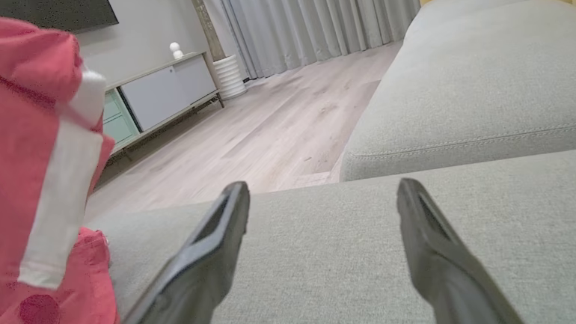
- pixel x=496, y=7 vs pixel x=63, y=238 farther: Pixel x=496, y=7
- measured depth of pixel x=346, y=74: 2.78 m
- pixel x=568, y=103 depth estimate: 0.46 m
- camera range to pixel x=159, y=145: 2.70 m
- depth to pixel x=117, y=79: 2.71 m
